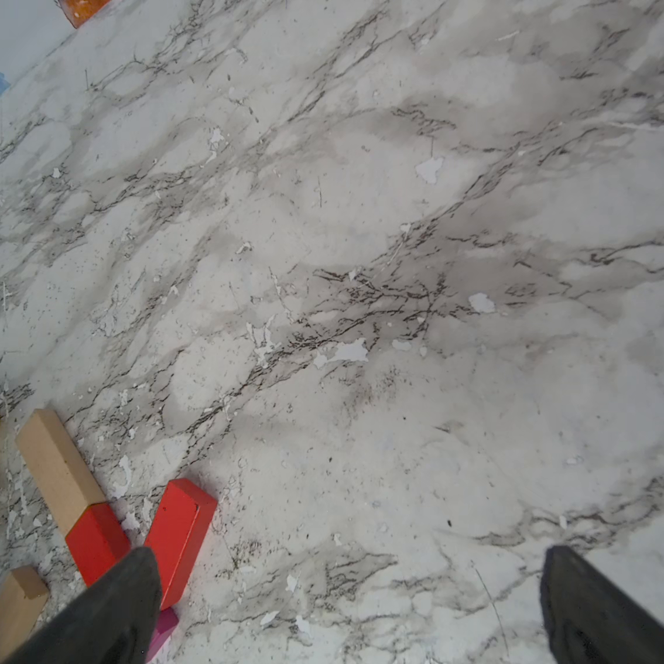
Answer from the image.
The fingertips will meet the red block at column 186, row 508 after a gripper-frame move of 3.5 in left, 3.6 in down and 4.0 in forward.
